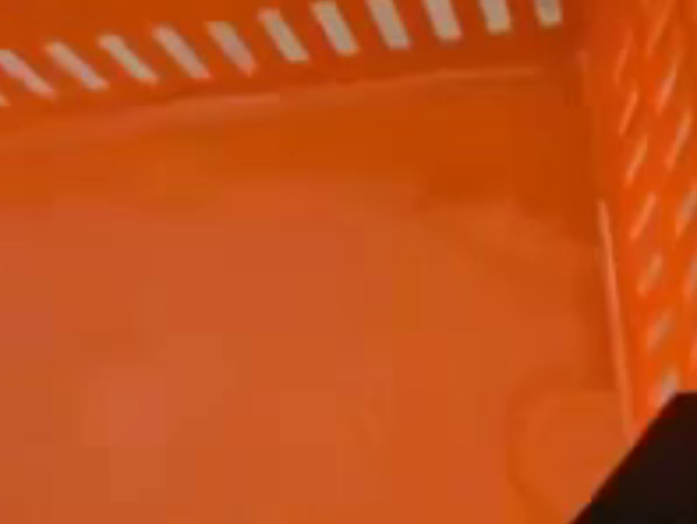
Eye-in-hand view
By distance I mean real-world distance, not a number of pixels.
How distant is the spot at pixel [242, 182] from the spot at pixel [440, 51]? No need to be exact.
4 cm.

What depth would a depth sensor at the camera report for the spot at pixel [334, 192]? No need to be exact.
18 cm.

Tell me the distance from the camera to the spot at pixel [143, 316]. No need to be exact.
19 cm.

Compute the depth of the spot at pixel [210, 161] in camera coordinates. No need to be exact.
19 cm.

